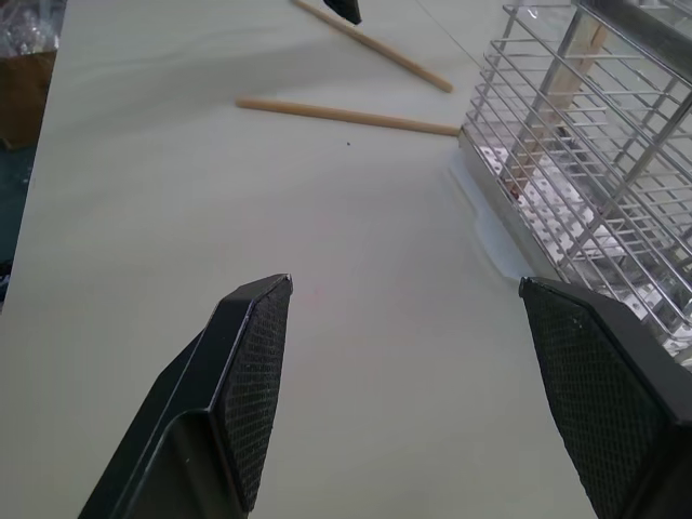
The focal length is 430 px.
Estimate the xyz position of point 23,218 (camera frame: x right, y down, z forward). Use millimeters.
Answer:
(-186, -24, 246)

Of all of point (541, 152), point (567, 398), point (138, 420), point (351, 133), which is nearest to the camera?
point (138, 420)

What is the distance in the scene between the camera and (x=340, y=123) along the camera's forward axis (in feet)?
1.13

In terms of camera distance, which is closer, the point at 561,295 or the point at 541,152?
the point at 561,295

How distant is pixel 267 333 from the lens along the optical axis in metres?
0.08

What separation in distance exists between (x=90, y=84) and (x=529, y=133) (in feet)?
1.10

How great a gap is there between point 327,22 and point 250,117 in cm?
20.7

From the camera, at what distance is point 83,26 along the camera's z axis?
1.323 ft

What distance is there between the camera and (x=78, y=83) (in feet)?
1.12

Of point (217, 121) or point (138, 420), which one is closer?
point (138, 420)

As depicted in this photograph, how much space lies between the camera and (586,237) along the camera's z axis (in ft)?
0.71

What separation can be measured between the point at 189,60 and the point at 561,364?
40.4 centimetres

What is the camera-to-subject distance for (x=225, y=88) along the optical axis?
1.173 feet

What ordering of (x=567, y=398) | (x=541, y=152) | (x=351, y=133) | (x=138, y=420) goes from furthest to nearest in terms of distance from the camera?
(x=351, y=133)
(x=541, y=152)
(x=567, y=398)
(x=138, y=420)

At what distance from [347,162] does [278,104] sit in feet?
0.27

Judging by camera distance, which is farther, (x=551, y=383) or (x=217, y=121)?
(x=217, y=121)

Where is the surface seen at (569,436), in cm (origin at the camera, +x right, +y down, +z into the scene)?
(4.2, 3.2, 7.7)

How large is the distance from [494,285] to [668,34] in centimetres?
14.5

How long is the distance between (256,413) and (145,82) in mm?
360

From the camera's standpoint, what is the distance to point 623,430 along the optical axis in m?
0.06

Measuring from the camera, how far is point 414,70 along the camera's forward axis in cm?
41.2

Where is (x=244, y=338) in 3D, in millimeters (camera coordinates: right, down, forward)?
(-15, 13, 69)

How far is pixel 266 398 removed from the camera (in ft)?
0.26
